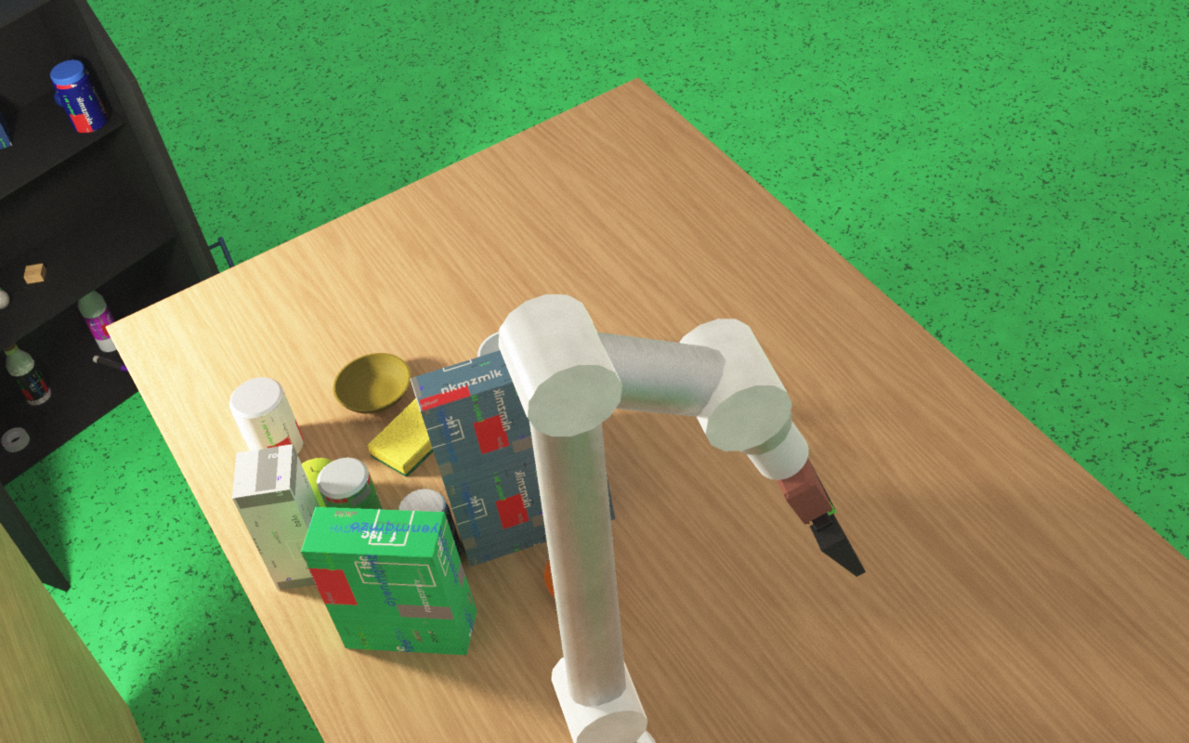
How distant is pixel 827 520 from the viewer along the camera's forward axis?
1.378m

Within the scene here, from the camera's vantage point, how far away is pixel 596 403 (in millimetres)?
1170

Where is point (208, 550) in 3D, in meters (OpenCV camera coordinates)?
(-0.809, 0.375, 3.106)

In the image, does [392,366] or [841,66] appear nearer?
[392,366]

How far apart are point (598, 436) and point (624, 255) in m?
1.046

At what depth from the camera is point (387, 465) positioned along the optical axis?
202.3 cm

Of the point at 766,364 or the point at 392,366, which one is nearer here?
the point at 766,364

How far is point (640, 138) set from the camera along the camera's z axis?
2.439 metres

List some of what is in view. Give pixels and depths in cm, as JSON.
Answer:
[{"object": "box", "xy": [276, 510], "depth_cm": 178.9}, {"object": "sponge", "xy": [402, 442], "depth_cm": 201.9}]

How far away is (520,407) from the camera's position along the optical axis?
67.61 inches

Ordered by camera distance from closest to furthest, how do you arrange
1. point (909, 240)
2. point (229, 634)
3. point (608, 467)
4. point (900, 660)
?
point (900, 660), point (608, 467), point (229, 634), point (909, 240)

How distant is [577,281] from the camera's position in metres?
2.227

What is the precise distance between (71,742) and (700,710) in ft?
2.893

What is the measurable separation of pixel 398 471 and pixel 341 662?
0.296m

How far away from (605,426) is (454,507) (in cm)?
30.2

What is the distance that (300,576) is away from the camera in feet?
6.199

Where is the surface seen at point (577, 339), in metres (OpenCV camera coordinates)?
(-0.013, -0.025, 1.157)

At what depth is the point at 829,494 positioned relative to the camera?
190.0 centimetres
